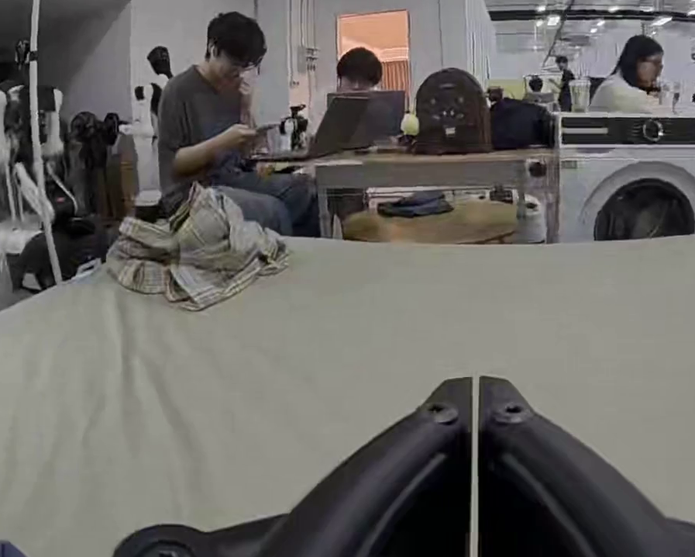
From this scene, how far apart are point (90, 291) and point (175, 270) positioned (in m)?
0.213

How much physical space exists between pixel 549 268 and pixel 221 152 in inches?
49.36

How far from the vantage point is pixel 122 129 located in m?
3.588

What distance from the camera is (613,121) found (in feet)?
3.490

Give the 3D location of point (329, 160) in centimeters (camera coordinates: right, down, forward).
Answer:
(-6.4, -36.7, 137.5)

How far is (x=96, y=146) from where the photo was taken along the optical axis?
13.129ft

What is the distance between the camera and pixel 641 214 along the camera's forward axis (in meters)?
1.173

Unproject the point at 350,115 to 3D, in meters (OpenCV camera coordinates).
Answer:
(-0.004, -0.554, 1.453)

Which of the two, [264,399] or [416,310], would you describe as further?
[416,310]

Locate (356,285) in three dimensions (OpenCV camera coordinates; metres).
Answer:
(0.014, 0.013, 0.781)

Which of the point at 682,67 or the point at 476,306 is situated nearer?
the point at 476,306

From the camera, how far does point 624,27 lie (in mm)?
5602

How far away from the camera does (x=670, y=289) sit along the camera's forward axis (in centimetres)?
57.0

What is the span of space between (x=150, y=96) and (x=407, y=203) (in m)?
2.674

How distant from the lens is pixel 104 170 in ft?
13.639

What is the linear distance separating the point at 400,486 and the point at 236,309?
66.0 cm

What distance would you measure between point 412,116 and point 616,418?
3.627 ft

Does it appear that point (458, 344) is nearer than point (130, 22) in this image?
Yes

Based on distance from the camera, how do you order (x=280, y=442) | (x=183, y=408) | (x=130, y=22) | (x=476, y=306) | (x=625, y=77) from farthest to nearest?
(x=130, y=22) > (x=625, y=77) > (x=476, y=306) > (x=183, y=408) > (x=280, y=442)

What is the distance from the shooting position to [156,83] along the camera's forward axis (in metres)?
3.365

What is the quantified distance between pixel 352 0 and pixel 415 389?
651.3cm

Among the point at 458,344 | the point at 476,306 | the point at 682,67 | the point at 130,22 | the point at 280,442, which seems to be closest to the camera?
the point at 280,442

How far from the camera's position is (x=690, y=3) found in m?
4.968
